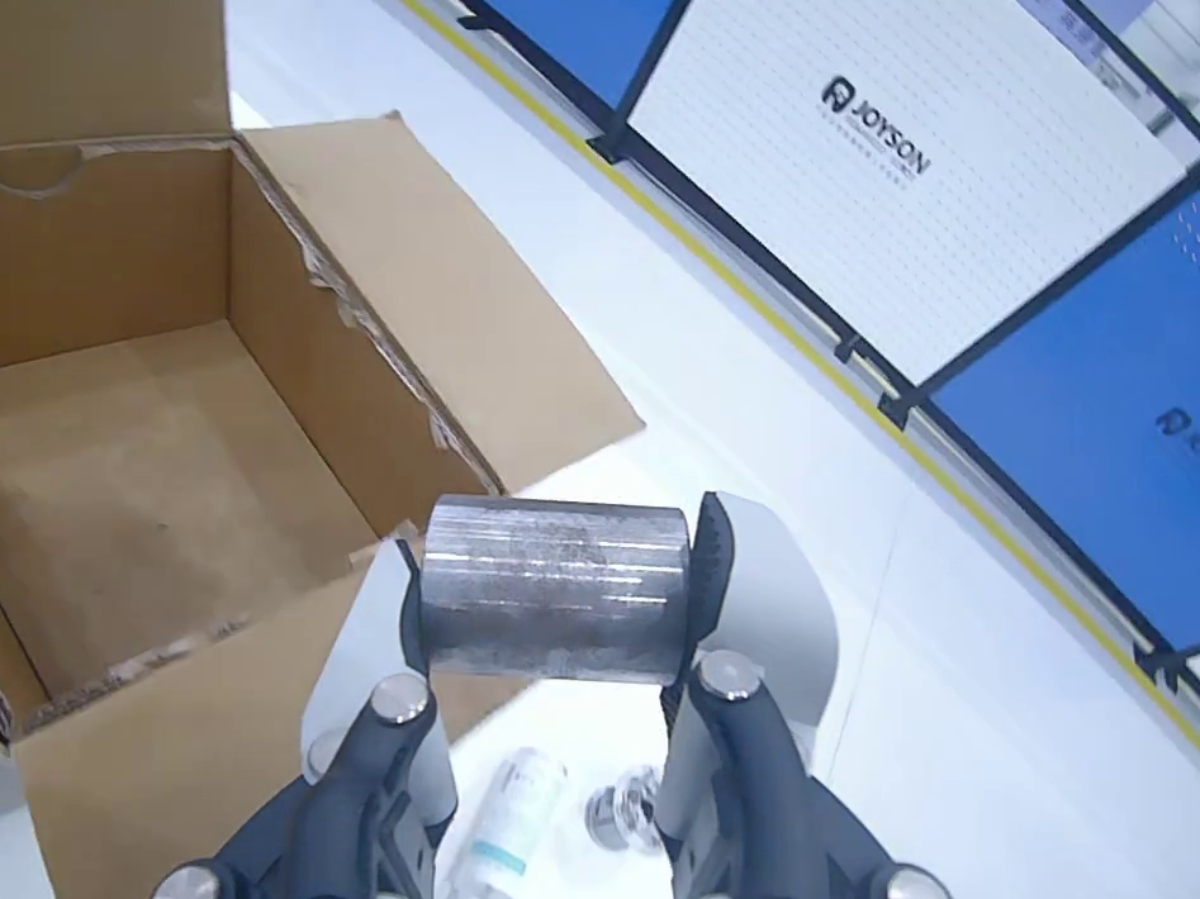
- Suppose a sheet of paper hides the photo's right half. Would most of the cardboard box at 117,365 be hidden?
1: yes
2: no
- 2: no
- After a horizontal flip (left swapped with right), which half of the image would the part of the cardboard box at 117,365 be in, left or right?
1: left
2: right
- 2: right
